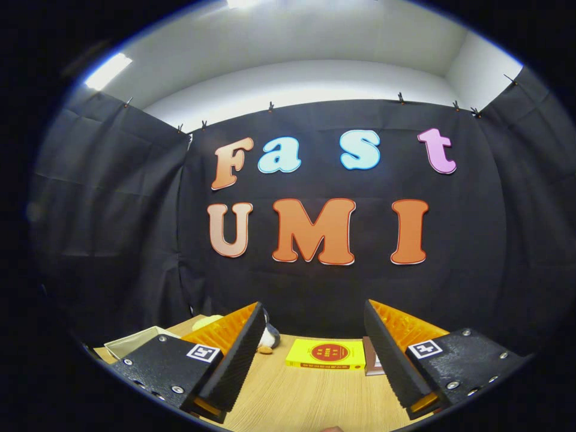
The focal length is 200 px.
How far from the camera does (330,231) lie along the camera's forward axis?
80.8 cm

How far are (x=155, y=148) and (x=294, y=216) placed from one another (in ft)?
3.826

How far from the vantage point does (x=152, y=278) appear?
38.81 inches

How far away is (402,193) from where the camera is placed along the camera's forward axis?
0.724 meters

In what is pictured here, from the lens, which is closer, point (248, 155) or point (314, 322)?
point (314, 322)

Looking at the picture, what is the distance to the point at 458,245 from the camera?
58.9 centimetres

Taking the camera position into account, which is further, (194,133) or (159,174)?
(194,133)

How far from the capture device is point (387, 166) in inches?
30.23

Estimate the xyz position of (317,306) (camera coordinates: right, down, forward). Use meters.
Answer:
(0.119, 0.458, 0.781)

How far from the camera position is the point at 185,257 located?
45.85 inches

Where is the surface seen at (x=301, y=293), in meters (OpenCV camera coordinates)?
(0.053, 0.396, 0.820)

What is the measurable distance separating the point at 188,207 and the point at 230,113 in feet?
2.967

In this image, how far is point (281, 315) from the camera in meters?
0.842

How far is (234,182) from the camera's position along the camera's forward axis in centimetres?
108.5

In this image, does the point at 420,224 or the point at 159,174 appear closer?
the point at 420,224

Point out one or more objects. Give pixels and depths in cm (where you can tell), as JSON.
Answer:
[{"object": "table", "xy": [306, 396]}, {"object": "small plush toy", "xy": [269, 339], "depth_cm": 56.5}, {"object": "black cloth wall", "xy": [342, 288], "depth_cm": 75.3}, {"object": "pale tray", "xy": [132, 343]}]

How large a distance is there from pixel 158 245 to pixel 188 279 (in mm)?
327

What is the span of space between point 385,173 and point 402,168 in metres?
0.088
